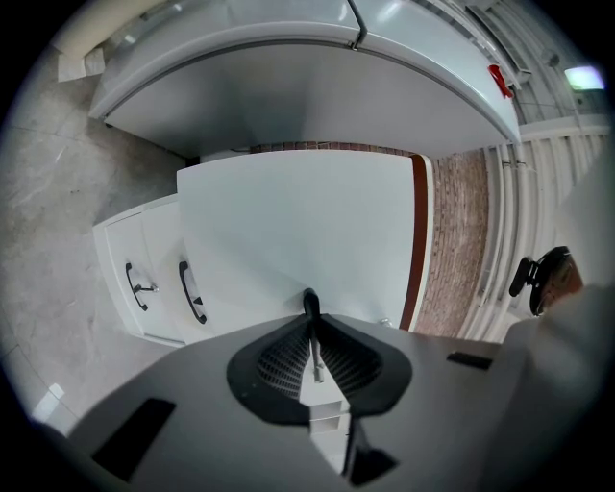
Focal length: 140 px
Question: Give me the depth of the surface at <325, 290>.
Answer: 11.6 cm

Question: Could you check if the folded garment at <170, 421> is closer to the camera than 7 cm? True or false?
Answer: Not in the image

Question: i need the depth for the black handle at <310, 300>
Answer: 11.1 cm

